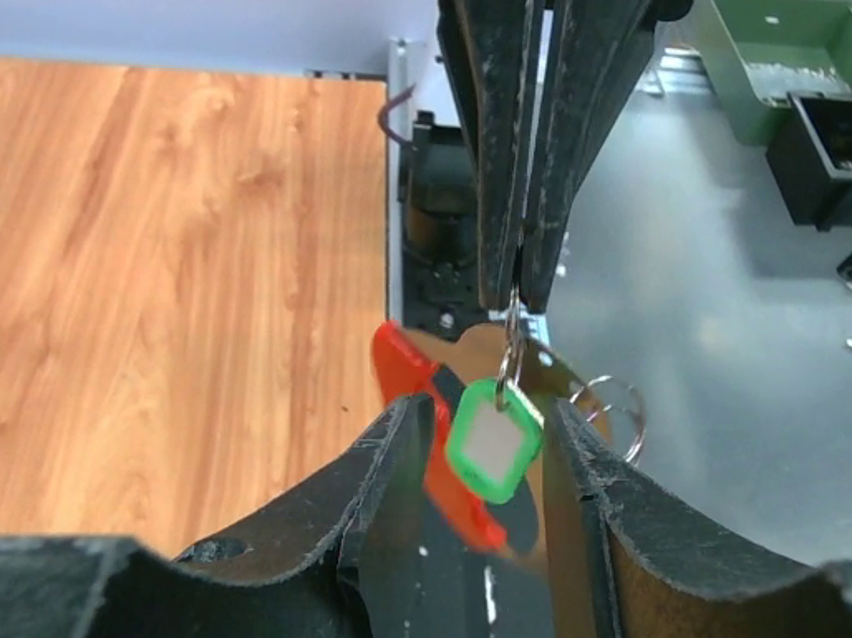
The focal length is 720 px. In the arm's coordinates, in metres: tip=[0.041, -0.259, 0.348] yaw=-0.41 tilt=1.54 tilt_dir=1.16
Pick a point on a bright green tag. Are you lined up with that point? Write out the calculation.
Bright green tag: at (511, 428)
Where the gripper would land if lowered straight down: (478, 418)
Gap right in the image ≈ 0.007 m
Gap up in the image ≈ -0.002 m
Image right, in the arm's axes = (cos(yaw), sin(yaw)) = (cos(-0.41), sin(-0.41)) = (0.917, -0.399)
Image up, in the arm's axes = (-sin(yaw), cos(yaw)) = (0.399, 0.917)
Move = gap right × image right + gap up × image up = 0.007 × (0.917, -0.399) + (-0.002) × (0.399, 0.917) = (0.006, -0.005) m
New position = tip + move = (0.041, -0.259) + (0.006, -0.005) = (0.047, -0.264) m
Distance to move = √(0.006² + (-0.005)²) = 0.008 m
Lined up (within 0.02 m)? 0.008 < 0.02, so yes
